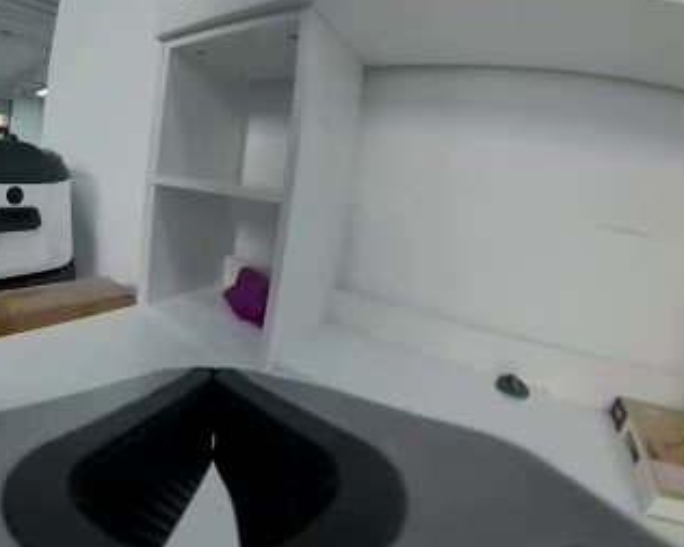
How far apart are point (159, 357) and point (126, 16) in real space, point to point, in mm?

1103 millimetres.

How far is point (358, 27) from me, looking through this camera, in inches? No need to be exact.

15 inches.

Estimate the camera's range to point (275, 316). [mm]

429 millimetres.

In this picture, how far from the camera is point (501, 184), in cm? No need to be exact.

52 centimetres.

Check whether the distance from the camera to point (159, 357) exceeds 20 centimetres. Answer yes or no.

Yes.

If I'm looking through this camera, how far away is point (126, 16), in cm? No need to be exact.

70 centimetres.

